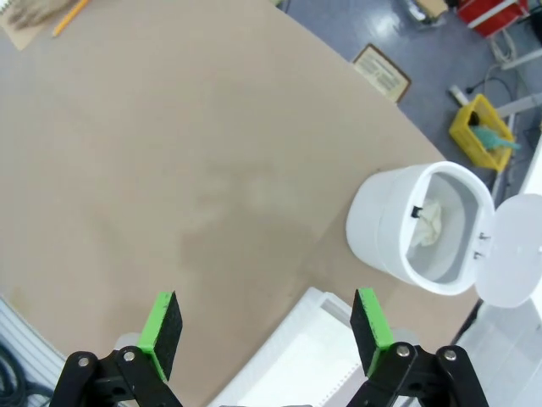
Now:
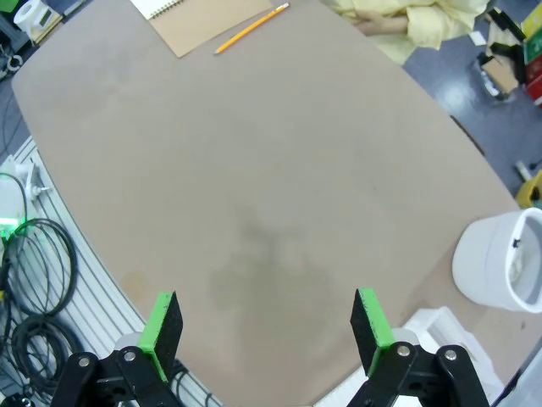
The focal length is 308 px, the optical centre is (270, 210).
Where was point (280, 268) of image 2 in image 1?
[140, 263]
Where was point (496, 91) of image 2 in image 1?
[423, 16]
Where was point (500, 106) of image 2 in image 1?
[428, 30]
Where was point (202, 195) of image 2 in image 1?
[53, 198]
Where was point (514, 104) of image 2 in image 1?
[444, 28]
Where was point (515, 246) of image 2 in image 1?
[414, 215]
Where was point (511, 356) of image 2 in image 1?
[444, 320]
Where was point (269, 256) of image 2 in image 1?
[127, 252]
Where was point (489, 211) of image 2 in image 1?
[395, 158]
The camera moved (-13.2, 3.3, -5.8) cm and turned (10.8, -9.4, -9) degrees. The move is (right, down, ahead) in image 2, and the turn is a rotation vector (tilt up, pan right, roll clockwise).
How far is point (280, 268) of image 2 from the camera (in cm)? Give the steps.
In image 1: (140, 263)
Lens distortion: too large to triangulate
Depth by eye ≈ 42.8 cm
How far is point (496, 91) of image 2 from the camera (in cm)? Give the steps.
In image 1: (423, 16)
Lens distortion: too large to triangulate
Depth by eye ≈ 135.0 cm
